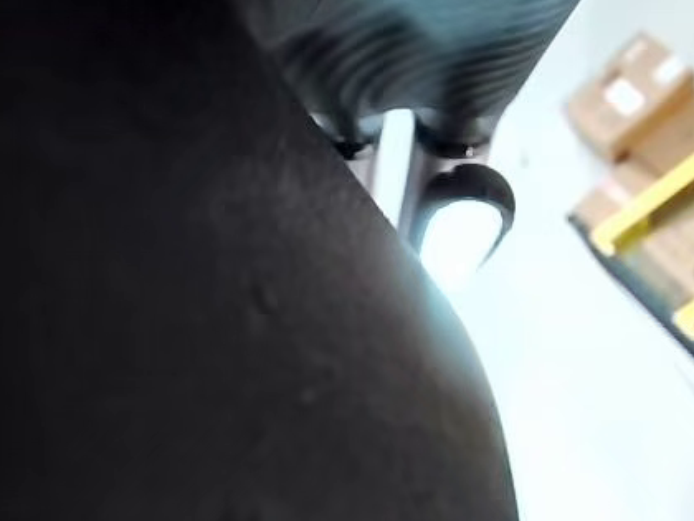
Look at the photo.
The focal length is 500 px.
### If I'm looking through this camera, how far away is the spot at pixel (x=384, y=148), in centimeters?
12.3 centimeters or so.

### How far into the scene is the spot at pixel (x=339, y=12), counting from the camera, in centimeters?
Looks like 8.3 centimeters.

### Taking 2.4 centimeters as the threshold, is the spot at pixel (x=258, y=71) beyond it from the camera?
Yes

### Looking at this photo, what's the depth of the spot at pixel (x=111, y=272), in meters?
Its depth is about 0.035 meters.

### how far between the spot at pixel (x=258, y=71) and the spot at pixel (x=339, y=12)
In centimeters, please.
My estimate is 3.5 centimeters.

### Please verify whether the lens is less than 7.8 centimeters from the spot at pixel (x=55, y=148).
Yes

